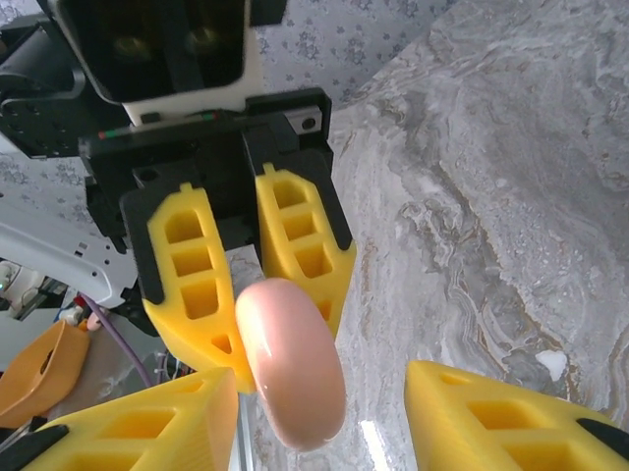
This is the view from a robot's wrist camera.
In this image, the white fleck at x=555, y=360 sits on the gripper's right.
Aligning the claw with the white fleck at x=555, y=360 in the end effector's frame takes 0.172 m to the right and 0.126 m down.
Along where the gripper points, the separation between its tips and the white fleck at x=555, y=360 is 0.139 m.
